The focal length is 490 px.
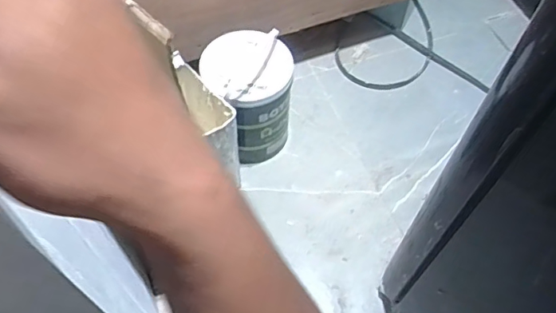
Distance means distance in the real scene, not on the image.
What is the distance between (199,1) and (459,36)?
66.5 centimetres

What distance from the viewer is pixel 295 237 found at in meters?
0.933

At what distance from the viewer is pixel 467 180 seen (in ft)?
1.715

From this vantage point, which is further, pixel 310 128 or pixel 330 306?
pixel 310 128

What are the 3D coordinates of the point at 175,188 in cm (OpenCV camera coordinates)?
(-3.4, 1.1, 16.6)

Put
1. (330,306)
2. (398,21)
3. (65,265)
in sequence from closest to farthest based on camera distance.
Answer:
(65,265)
(330,306)
(398,21)

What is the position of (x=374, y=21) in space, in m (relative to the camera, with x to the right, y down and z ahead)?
(0.241, -0.337, 1.235)

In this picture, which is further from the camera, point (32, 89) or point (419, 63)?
point (419, 63)

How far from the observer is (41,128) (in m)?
0.147

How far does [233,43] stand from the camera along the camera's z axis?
3.010 feet

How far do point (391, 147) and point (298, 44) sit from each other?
353 mm

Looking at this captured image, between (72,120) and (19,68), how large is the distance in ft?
0.065

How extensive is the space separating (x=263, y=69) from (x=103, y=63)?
75.0cm

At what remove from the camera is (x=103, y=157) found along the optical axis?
156 mm

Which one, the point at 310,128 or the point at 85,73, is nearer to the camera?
the point at 85,73

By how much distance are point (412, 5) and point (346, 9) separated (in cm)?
28.9

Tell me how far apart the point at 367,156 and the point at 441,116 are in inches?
8.02

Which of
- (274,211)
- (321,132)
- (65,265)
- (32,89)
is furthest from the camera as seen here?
(321,132)

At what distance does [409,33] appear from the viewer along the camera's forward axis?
121.0cm

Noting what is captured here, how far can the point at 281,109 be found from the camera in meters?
0.925

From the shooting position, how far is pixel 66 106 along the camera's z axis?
0.485 ft

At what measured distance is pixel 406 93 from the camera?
3.641ft

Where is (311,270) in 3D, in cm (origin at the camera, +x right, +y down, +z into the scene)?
(6.2, 20.9, 89.8)
